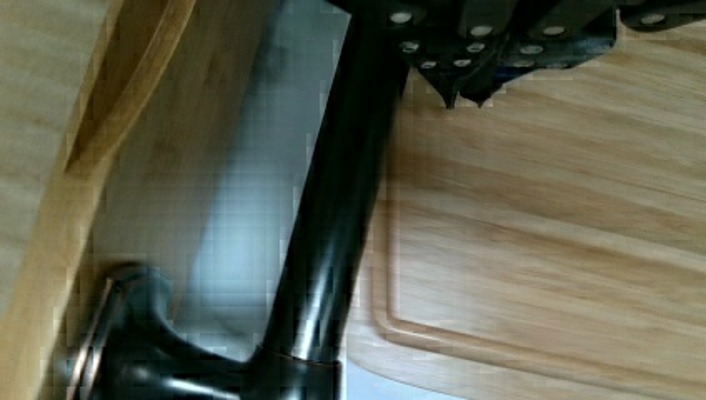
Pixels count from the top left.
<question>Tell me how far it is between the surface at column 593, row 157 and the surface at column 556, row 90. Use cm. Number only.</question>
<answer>3.4</answer>
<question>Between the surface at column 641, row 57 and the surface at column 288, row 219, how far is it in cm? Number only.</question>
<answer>17.8</answer>
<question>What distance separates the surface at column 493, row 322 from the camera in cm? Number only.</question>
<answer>21.5</answer>
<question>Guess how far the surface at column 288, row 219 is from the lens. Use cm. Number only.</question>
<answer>22.3</answer>
